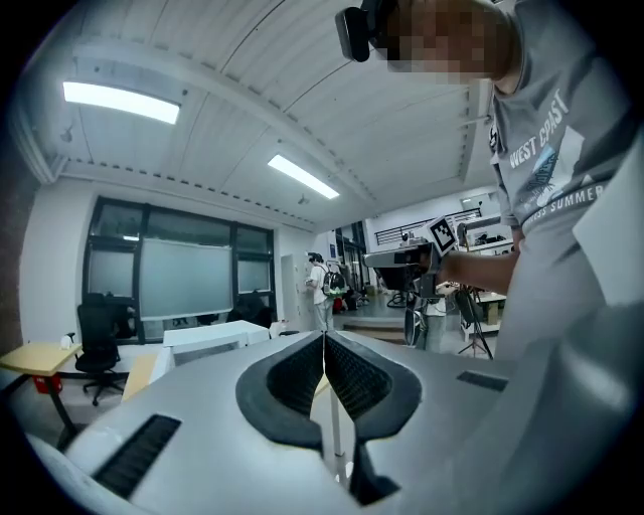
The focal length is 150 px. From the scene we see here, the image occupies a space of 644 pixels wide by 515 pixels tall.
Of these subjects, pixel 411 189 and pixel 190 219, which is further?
pixel 411 189

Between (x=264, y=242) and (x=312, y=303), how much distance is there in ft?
6.067

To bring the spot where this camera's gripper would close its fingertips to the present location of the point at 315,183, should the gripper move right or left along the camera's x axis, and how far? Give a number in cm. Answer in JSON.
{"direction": "left", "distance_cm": 12.4}

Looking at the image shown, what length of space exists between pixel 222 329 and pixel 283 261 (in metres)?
2.687

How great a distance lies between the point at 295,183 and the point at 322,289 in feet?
6.517

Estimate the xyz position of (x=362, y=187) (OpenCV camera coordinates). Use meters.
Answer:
(0.740, -1.314, 2.692)

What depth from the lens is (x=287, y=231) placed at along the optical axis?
3698mm

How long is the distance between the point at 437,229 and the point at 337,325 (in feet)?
12.346

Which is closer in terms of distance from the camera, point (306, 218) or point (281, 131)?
point (281, 131)

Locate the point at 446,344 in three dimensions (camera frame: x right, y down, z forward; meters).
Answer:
(1.955, 1.412, 1.826)

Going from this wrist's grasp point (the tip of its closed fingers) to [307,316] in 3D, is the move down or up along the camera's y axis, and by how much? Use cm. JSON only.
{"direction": "down", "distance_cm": 123.7}

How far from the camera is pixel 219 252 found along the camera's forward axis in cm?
265.8

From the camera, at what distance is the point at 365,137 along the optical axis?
160.0 cm

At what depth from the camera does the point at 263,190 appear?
2.558 meters

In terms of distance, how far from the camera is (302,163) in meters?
2.019

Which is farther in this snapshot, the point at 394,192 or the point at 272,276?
the point at 272,276

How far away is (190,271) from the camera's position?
2.167 meters

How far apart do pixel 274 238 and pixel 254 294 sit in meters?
1.399

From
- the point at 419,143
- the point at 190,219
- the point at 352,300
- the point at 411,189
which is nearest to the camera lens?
the point at 419,143

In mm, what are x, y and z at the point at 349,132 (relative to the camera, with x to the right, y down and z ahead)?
(314, -1518, 1531)

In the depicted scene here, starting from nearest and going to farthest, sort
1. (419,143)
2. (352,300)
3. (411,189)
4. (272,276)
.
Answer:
(419,143) → (411,189) → (272,276) → (352,300)

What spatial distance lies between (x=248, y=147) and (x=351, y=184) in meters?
1.642

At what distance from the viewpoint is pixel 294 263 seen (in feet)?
10.233

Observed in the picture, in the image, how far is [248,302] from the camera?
1.519m

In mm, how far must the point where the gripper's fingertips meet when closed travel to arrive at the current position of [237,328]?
792

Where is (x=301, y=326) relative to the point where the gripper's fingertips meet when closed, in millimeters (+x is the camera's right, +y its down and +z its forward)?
(-473, 1400, 2845)

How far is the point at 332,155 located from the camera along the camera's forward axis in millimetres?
1902
